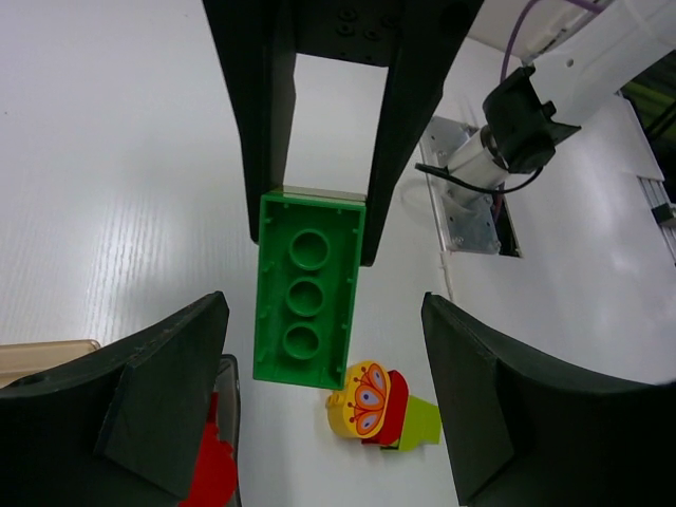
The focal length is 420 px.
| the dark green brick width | 3.1 cm |
